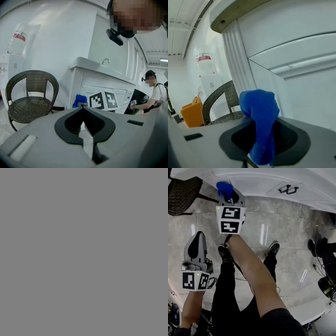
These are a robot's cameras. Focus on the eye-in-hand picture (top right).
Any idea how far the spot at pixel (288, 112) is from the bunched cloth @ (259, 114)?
Around 61 mm
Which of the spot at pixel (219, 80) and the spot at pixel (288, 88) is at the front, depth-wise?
The spot at pixel (288, 88)
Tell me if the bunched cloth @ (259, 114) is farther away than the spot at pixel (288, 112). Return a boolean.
False
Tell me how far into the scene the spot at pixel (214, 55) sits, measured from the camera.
Around 1021 mm
